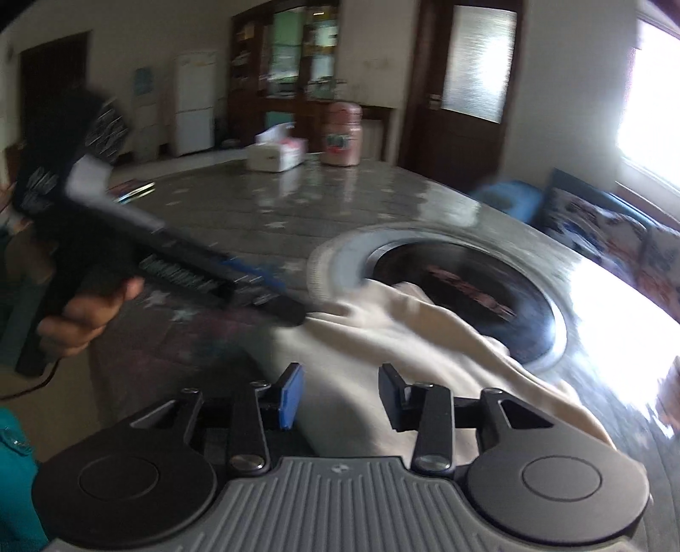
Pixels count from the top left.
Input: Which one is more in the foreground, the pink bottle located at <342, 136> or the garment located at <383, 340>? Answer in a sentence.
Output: The pink bottle located at <342, 136> and the garment located at <383, 340> differ in depth, and the closer of them is the garment.
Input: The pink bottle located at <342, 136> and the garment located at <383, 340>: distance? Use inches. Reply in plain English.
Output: Straight-line distance, the pink bottle located at <342, 136> to the garment located at <383, 340>: 23.4 in.
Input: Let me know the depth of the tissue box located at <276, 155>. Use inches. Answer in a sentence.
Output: From the look of it, the tissue box located at <276, 155> is 22.9 in from the camera.
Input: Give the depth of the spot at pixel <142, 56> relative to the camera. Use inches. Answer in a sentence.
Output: From the look of it, the spot at pixel <142, 56> is 100.5 in from the camera.
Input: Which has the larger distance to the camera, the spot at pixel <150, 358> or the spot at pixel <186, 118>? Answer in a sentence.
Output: As for the spot at pixel <150, 358> and the spot at pixel <186, 118>, the farther away is the spot at pixel <186, 118>.
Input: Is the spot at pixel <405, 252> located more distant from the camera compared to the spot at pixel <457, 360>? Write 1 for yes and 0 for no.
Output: 1
